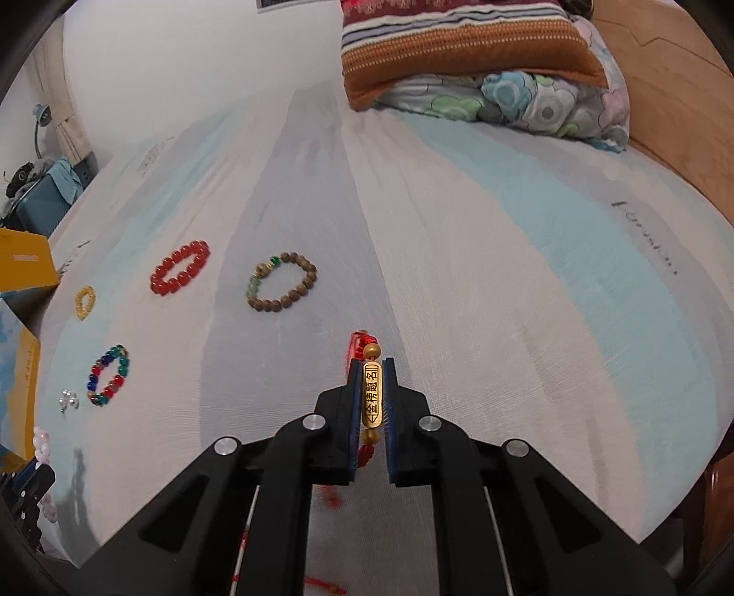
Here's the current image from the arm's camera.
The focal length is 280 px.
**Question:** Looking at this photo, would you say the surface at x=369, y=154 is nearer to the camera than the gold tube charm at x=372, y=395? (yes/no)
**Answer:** no

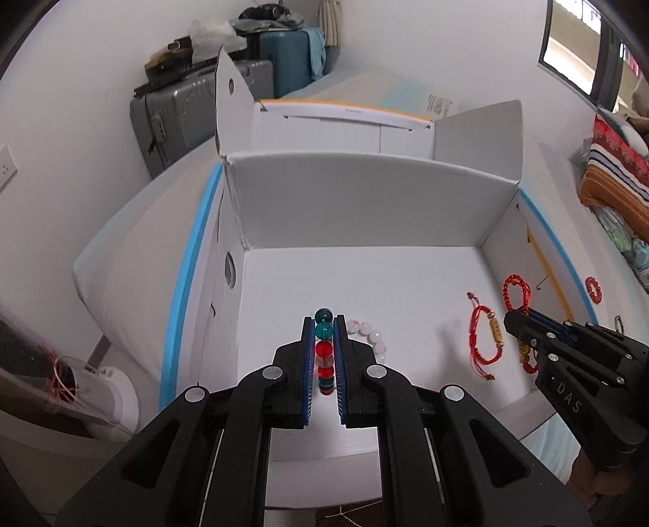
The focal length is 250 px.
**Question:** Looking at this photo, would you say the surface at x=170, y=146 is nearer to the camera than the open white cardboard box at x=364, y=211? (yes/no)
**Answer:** no

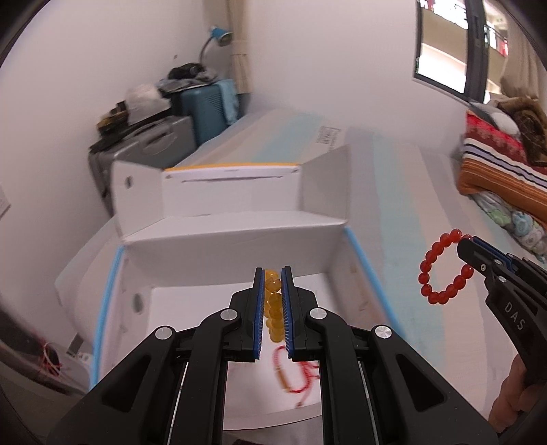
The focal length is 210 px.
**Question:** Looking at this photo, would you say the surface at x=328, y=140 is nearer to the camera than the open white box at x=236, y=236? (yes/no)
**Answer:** no

